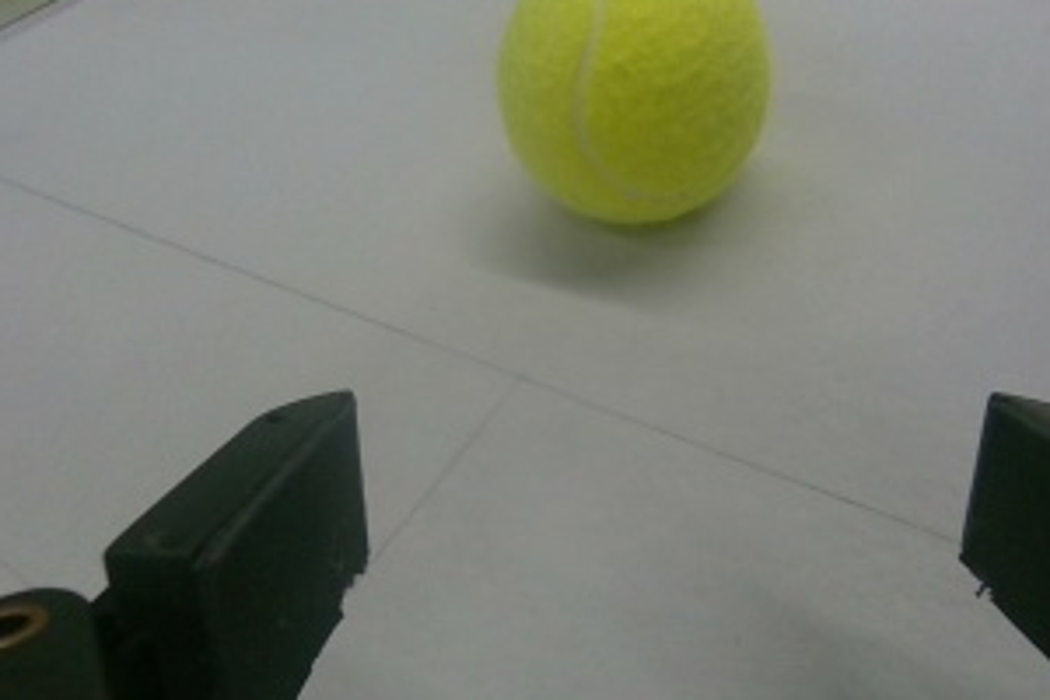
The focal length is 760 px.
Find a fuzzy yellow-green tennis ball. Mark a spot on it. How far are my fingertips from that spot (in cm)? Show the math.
Where the fingertips would meet: at (654, 439), depth ≈ 11.2 cm
Fuzzy yellow-green tennis ball: at (635, 71), depth ≈ 15.9 cm
Ahead = object depth - fingertip depth = 15.9 - 11.2 = 4.7 cm
Right of the fingertips ≈ 0.0 cm
Down from the fingertips ≈ -7.4 cm
Total distance = sqrt(ahead^2 + right^2 + down^2) = sqrt(4.7^2 + 0.0^2 + (-7.4)^2) = 8.8 cm
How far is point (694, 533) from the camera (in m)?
0.14
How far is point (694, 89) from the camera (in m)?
0.16
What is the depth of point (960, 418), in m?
0.15
